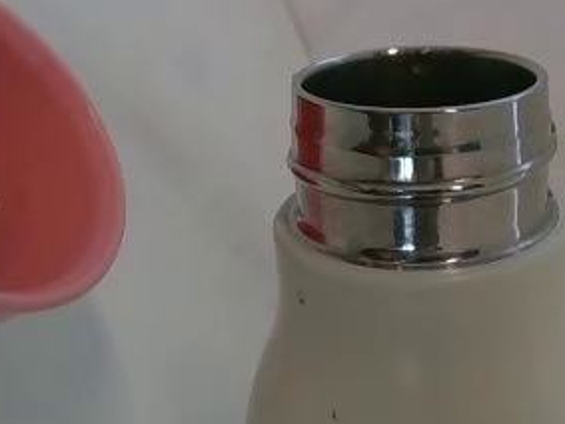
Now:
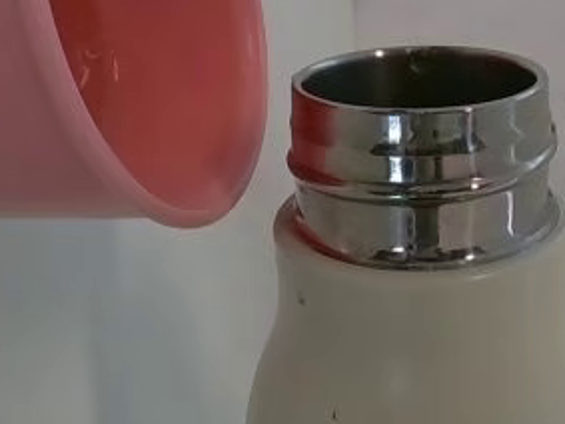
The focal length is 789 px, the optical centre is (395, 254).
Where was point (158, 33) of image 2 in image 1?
[22, 159]
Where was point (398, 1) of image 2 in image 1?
[344, 32]
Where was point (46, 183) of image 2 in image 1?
out of view
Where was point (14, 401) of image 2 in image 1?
out of view
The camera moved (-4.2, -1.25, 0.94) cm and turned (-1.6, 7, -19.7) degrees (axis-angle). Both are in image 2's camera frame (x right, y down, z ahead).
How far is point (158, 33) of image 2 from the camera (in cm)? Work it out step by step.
In image 1: (22, 159)
Lens distortion: small
Without the rotation = (22, 159) rotated by (1.6, -7, 19.7) degrees = (-41, -16)
Shift in x = -41 - 158 = -199 px
Pixels from centre = -41 - 395 = -436 px
Depth = (focal length · move right - pixels from centre · move ahead) / shift = (789 · (-4.2) - (-436) · 0.94) / (-199) = (-3313.8 - (-409.84)) / (-199) = -2903.96 / (-199) = 14.6 cm
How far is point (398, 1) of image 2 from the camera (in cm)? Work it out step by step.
In image 1: (344, 32)
Lens distortion: small
Without the rotation = (344, 32) rotated by (1.6, -7, 19.7) degrees = (331, -15)
Shift in x = 331 - 398 = -67 px
Pixels from centre = 331 - 395 = -64 px
Depth = (focal length · move right - pixels from centre · move ahead) / shift = (789 · (-4.2) - (-64) · 0.94) / (-67) = (-3313.8 - (-60.16)) / (-67) = -3253.64 / (-67) = 48.6 cm
